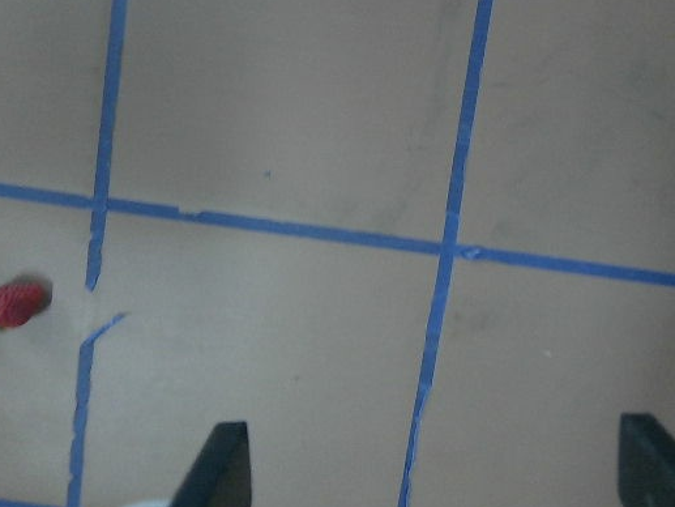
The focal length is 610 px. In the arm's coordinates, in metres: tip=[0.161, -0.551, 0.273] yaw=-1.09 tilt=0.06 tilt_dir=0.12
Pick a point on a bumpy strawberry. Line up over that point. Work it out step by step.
Bumpy strawberry: at (9, 306)
Going straight down, the gripper lands at: (397, 277)
Gap right in the image ~ -0.259 m
Gap up in the image ~ -0.009 m
Image right, in the arm's axes = (cos(yaw), sin(yaw)) = (cos(-1.09), sin(-1.09)) = (0.462, -0.887)
Image up, in the arm's axes = (-sin(yaw), cos(yaw)) = (0.887, 0.462)
Move = gap right * image right + gap up * image up = -0.259 * (0.462, -0.887) + (-0.009) * (0.887, 0.462) = (-0.128, 0.226) m
Target = tip + move = (0.161, -0.551) + (-0.128, 0.226) = (0.033, -0.325) m
Distance to move = sqrt((-0.128)**2 + 0.226**2) = 0.260 m
Already lined up (within 0.02 m)? 0.260 >= 0.02, so no
